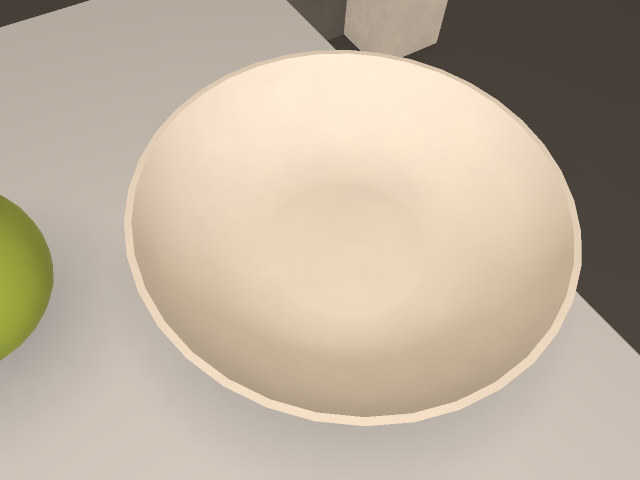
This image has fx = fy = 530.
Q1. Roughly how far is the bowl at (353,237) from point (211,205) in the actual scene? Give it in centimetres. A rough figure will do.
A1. 7 cm

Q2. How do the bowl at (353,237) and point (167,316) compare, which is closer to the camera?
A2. Point (167,316)

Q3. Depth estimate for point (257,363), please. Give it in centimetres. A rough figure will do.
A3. 21 cm

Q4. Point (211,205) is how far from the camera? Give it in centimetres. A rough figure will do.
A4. 26 cm

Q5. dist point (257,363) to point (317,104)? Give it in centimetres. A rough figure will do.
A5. 15 cm

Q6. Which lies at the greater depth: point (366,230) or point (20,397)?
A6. Point (366,230)

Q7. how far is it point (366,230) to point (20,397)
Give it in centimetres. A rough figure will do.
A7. 17 cm

